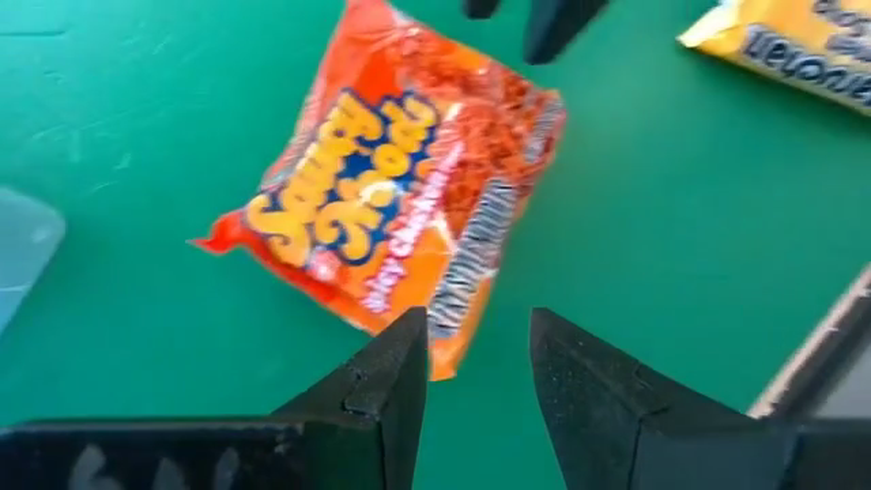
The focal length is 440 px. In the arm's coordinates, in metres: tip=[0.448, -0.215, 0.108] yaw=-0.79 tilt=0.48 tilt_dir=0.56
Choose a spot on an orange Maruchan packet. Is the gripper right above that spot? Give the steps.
Orange Maruchan packet: pixel (383, 210)
Going straight down, the gripper lands at: (448, 318)
Error right in the image ≈ -0.025 m
Error up in the image ≈ 0.042 m
Image right, in the arm's axes = (cos(yaw), sin(yaw)) = (cos(-0.79), sin(-0.79)) = (0.704, -0.710)
Image up, in the arm's axes = (-sin(yaw), cos(yaw)) = (0.710, 0.704)
Move = error right × image right + error up × image up = -0.025 × (0.704, -0.710) + 0.042 × (0.710, 0.704) = (0.012, 0.047) m
Target = tip + move = (0.448, -0.215) + (0.012, 0.047) = (0.460, -0.168) m
Length of the move = √(0.012² + 0.047²) = 0.049 m
Lined up (within 0.02 m)? 0.049 ≥ 0.02, so no
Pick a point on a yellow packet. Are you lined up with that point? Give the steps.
Yellow packet: pixel (799, 40)
Going straight down, the gripper lands at: (448, 318)
Error right in the image ≈ 0.168 m
Error up in the image ≈ 0.129 m
Image right, in the arm's axes = (cos(yaw), sin(yaw)) = (cos(-0.79), sin(-0.79)) = (0.704, -0.710)
Image up, in the arm's axes = (-sin(yaw), cos(yaw)) = (0.710, 0.704)
Move = error right × image right + error up × image up = 0.168 × (0.704, -0.710) + 0.129 × (0.710, 0.704) = (0.210, -0.028) m
Target = tip + move = (0.448, -0.215) + (0.210, -0.028) = (0.658, -0.243) m
Length of the move = √(0.210² + (-0.028)²) = 0.212 m
Lined up (within 0.02 m)? 0.212 ≥ 0.02, so no
